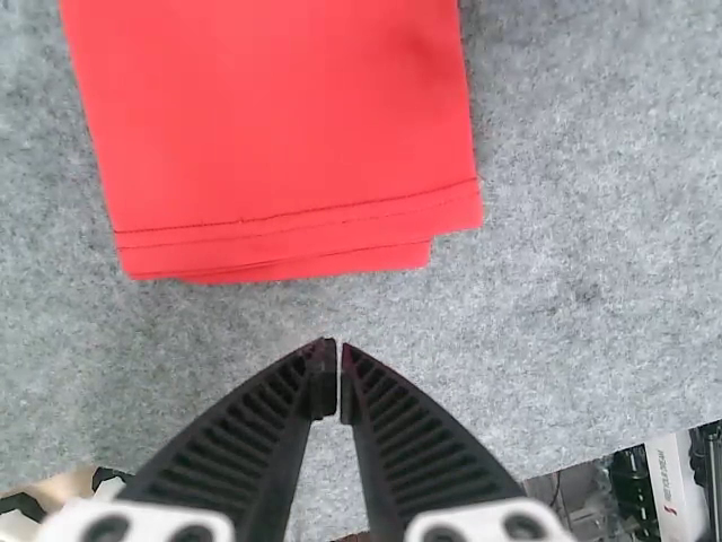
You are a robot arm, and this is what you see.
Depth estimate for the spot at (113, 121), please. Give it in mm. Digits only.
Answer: 195
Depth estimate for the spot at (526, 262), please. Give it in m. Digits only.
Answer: 0.257
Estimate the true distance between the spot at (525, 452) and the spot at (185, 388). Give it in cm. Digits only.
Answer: 18.9
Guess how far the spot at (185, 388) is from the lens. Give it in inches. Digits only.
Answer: 10.1
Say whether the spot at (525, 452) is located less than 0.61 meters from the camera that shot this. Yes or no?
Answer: Yes.
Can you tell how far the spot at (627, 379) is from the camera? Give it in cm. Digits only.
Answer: 28.4
